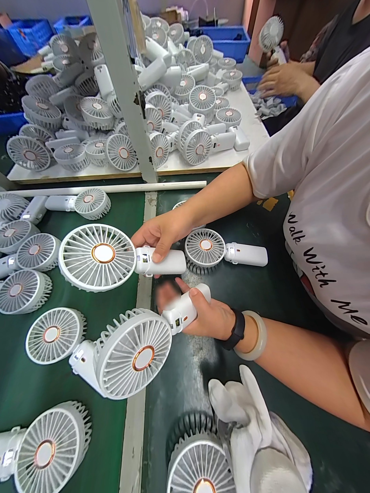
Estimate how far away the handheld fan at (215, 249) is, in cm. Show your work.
Edges: (186, 259), (266, 249)
True span: about 18.4 cm
Span in the image = sqrt((266 - 186)^2 + (259 - 249)^2) = 81 px
Focal length: about 160 px
Depth = focal length * true span / span in the image = 160 * 18.4 / 81 = 36.3 cm
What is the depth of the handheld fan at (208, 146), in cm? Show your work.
Edges: (183, 158), (235, 133)
True span: about 17.4 cm
Span in the image = sqrt((235 - 183)^2 + (158 - 133)^2) = 58 px
Depth = focal length * true span / span in the image = 160 * 17.4 / 58 = 48.0 cm
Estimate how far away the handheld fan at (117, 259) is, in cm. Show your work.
Edges: (64, 277), (181, 251)
True span: about 18.4 cm
Span in the image = sqrt((181 - 64)^2 + (277 - 251)^2) = 120 px
Depth = focal length * true span / span in the image = 160 * 18.4 / 120 = 24.5 cm
